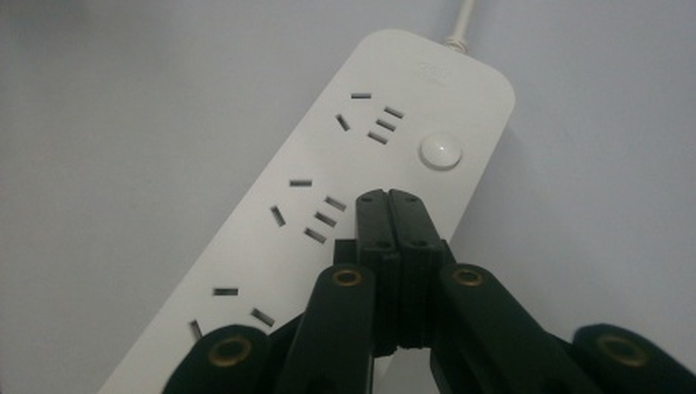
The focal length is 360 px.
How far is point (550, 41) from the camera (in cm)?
18.9
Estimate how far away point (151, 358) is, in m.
0.102
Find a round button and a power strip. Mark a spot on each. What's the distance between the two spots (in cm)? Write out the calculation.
Round button: at (440, 146), depth ~ 12.7 cm
Power strip: at (399, 127), depth ~ 13.2 cm
Offset in the image plane ~ 1.6 cm
Depth offset = 13.2 - 12.7 = 0.5 cm
Total distance = sqrt(offset in the image plane**2 + depth offset**2) = sqrt(1.6**2 + 0.5**2) = 1.7 cm
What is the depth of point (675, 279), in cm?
14.3
